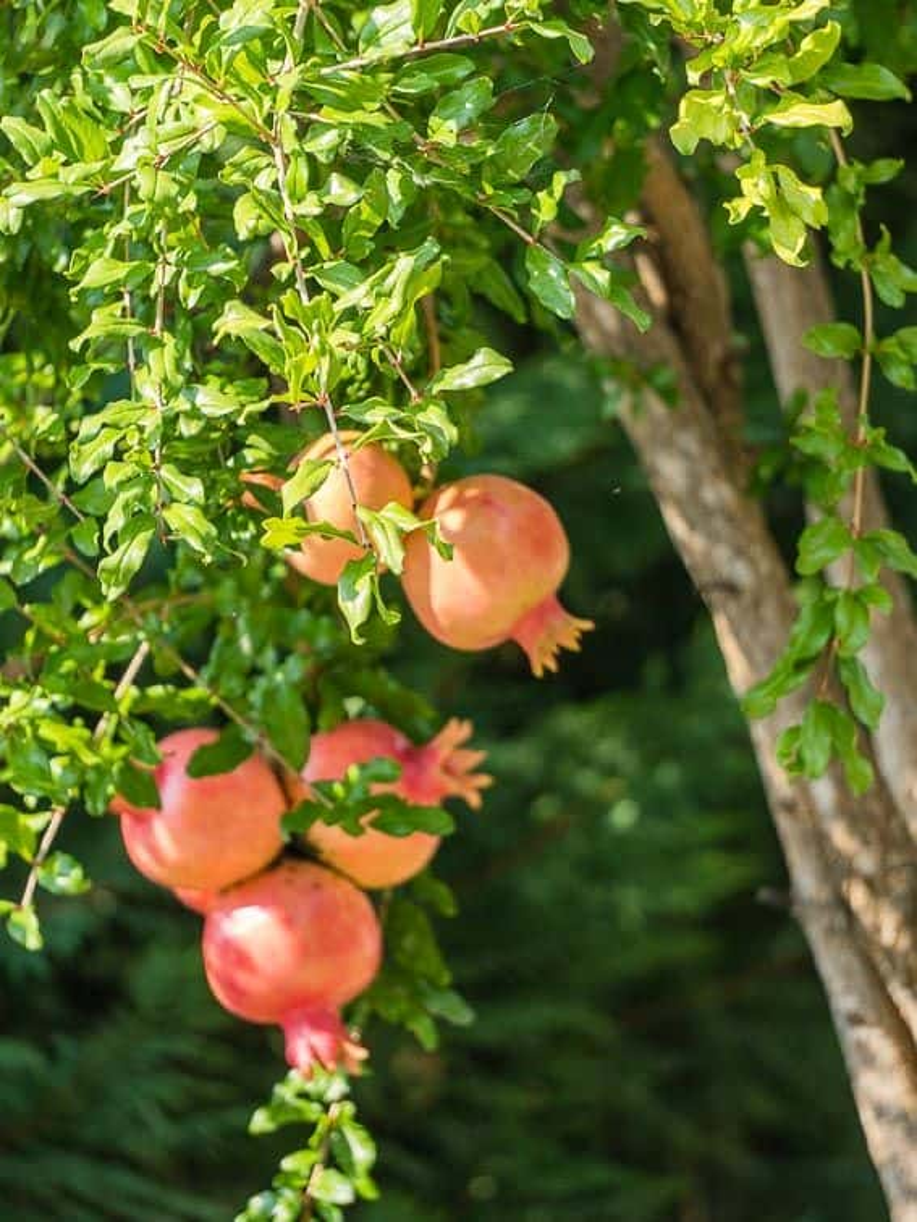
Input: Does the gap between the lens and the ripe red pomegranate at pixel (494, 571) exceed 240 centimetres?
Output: No.
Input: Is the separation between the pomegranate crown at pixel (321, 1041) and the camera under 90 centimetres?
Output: No.
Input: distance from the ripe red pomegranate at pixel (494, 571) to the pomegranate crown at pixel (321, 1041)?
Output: Around 29 centimetres.
